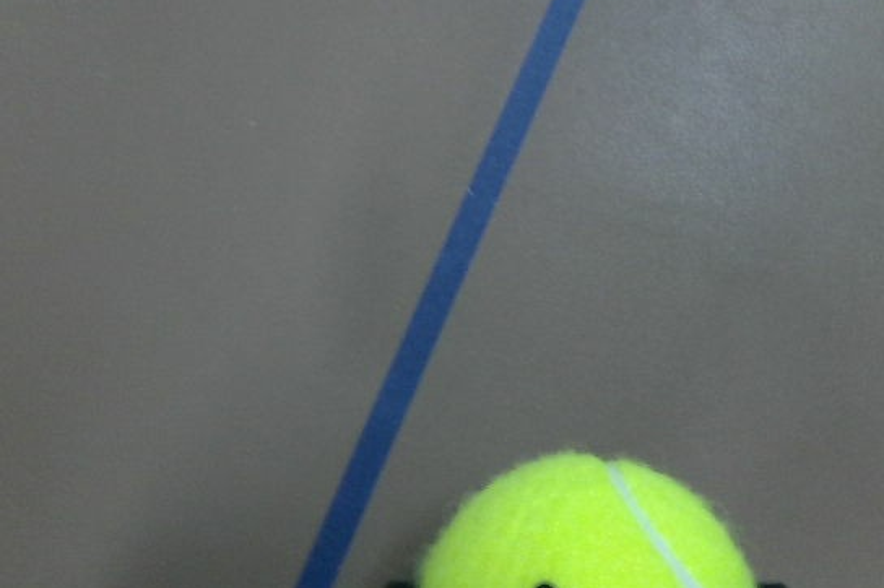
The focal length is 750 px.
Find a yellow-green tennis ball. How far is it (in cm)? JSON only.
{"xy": [572, 525], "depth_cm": 12.6}
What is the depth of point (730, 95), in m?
0.25
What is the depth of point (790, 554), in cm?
22.2
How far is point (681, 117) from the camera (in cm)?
24.4
